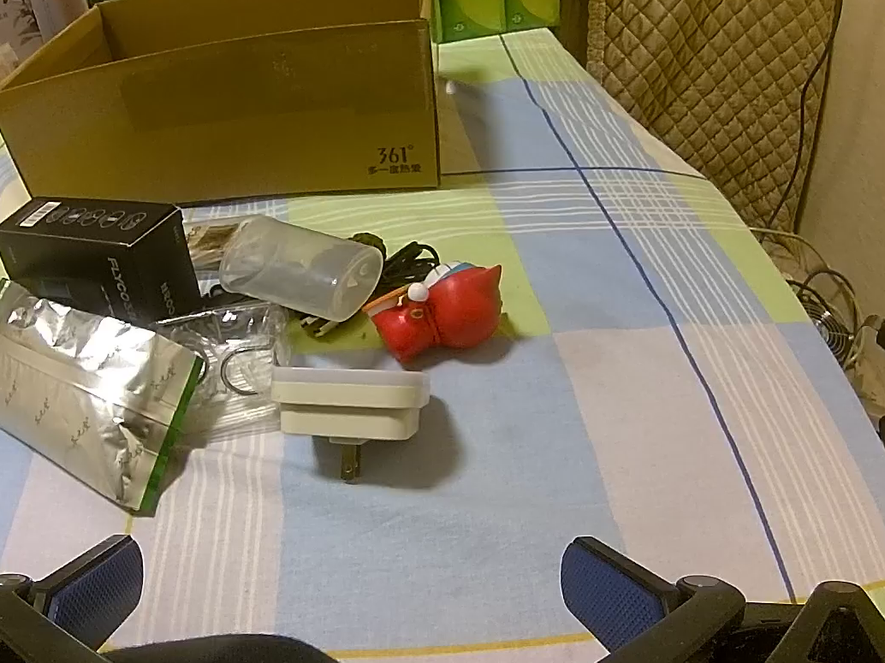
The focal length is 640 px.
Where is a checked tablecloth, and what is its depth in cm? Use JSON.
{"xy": [569, 396], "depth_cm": 31.0}
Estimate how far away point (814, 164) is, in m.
0.763
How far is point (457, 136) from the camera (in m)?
0.491
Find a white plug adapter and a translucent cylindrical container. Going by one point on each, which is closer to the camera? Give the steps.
White plug adapter: pixel (351, 402), depth ≈ 25.6 cm
Translucent cylindrical container: pixel (299, 268), depth ≈ 32.2 cm
Depths: 25.6 < 32.2
Closer: white plug adapter
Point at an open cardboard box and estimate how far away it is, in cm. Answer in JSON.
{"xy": [227, 89], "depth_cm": 39.0}
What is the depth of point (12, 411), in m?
0.315
